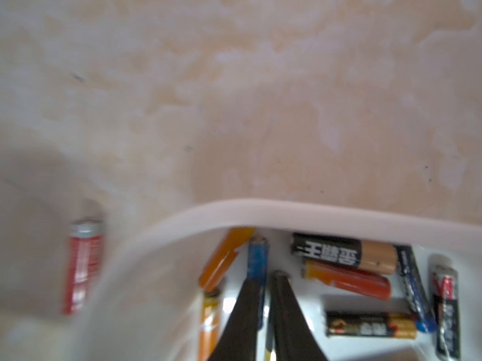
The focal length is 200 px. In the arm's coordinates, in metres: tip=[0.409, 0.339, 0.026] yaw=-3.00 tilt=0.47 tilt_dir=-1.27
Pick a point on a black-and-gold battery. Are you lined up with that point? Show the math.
Black-and-gold battery: at (395, 325)
Going straight down, the gripper lands at: (266, 280)
Gap right in the image ≈ 0.066 m
Gap up in the image ≈ -0.019 m
Image right, in the arm's axes = (cos(yaw), sin(yaw)) = (cos(-3.00), sin(-3.00)) = (-0.990, -0.141)
Image up, in the arm's axes = (-sin(yaw), cos(yaw)) = (0.141, -0.990)
Move = gap right · image right + gap up · image up = 0.066 · (-0.990, -0.141) + (-0.019) · (0.141, -0.990) = (-0.068, 0.010) m
Goal = tip + move = (0.409, 0.339) + (-0.068, 0.010) = (0.341, 0.349) m
Length of the move = √((-0.068)² + 0.010²) = 0.069 m
Lined up (within 0.02 m)? 0.069 ≥ 0.02, so no
